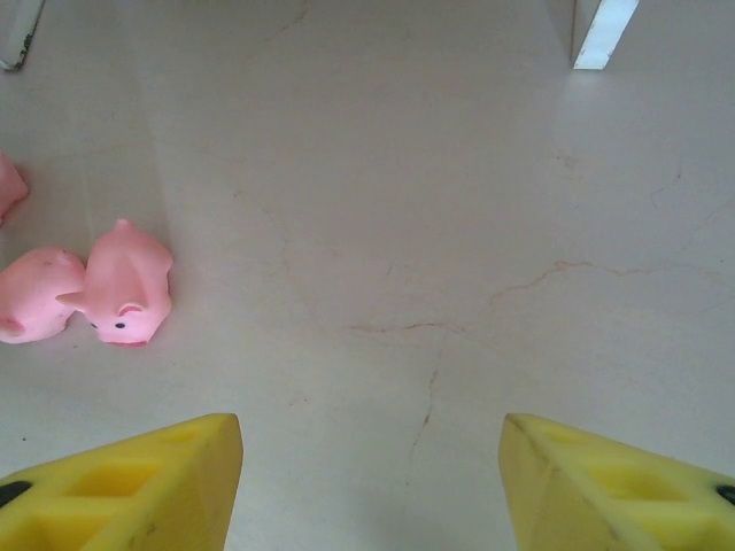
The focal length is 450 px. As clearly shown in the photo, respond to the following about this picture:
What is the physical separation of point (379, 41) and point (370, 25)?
10 millimetres

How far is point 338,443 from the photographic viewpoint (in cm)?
16.8

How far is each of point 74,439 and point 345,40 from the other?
0.684 feet

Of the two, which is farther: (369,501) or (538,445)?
(369,501)

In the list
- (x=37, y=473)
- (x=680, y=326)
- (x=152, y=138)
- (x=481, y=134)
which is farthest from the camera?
(x=152, y=138)

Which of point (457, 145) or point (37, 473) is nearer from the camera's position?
point (37, 473)

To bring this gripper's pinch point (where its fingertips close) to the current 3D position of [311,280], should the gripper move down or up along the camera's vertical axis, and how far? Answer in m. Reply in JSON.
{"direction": "up", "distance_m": 0.032}

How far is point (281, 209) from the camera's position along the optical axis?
0.630ft

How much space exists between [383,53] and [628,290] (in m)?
0.142

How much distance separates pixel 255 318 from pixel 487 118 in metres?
0.125

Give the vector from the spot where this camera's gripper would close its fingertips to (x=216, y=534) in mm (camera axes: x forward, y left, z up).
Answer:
(-12, 29, -14)

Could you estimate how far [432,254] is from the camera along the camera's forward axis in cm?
17.7

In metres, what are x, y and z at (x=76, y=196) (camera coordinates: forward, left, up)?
(0.211, 0.136, 0.037)

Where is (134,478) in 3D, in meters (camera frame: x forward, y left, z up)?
(0.072, 0.037, -0.033)

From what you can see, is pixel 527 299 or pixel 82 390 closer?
pixel 527 299

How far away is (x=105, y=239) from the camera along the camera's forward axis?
0.570 ft

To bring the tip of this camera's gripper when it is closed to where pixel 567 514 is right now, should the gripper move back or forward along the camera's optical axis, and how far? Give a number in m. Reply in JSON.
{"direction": "back", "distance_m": 0.030}

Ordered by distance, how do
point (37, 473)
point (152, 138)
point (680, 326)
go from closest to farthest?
point (37, 473), point (680, 326), point (152, 138)

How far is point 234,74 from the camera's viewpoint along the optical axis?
8.32 inches

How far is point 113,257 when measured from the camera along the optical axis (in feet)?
0.559

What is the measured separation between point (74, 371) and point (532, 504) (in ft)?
0.629

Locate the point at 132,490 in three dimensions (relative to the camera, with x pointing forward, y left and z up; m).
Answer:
(0.073, 0.038, -0.035)

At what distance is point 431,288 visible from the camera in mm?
174

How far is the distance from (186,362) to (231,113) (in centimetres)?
11.3

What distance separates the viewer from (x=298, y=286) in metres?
0.183

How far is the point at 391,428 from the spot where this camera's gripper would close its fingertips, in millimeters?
76

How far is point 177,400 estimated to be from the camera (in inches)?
7.14
